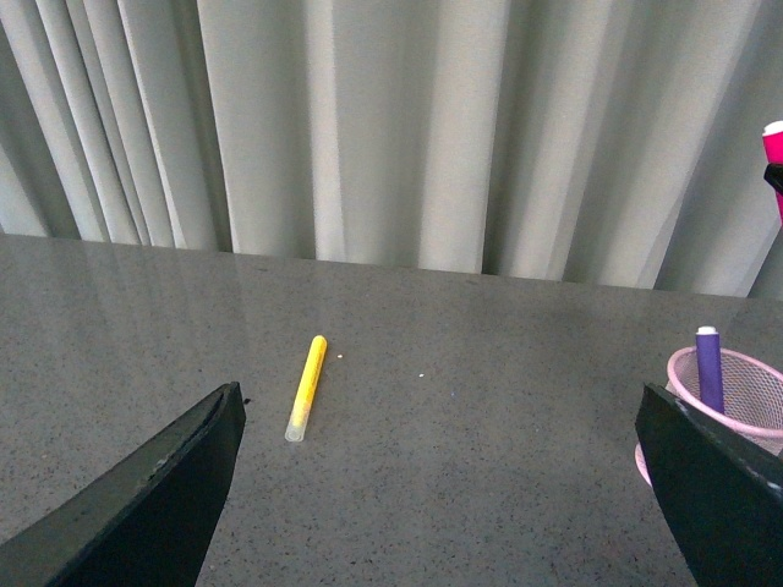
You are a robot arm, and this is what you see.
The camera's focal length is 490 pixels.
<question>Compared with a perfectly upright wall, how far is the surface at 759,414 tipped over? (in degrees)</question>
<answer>4 degrees</answer>
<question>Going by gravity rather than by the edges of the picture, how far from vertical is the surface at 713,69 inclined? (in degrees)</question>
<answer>2 degrees</answer>
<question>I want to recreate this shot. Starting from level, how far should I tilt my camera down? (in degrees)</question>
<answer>30 degrees</answer>
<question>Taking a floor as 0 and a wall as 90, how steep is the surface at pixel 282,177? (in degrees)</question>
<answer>85 degrees</answer>
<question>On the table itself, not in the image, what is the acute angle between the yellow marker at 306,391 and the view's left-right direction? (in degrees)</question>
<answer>86 degrees</answer>
